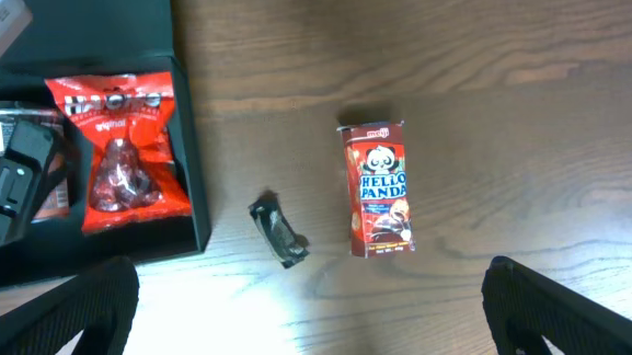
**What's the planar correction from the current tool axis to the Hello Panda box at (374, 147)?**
Move the gripper 67 mm right and 77 mm down.

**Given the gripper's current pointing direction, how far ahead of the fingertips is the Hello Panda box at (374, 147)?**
Approximately 275 mm.

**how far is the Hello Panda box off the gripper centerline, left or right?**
It comes to 67 mm right.

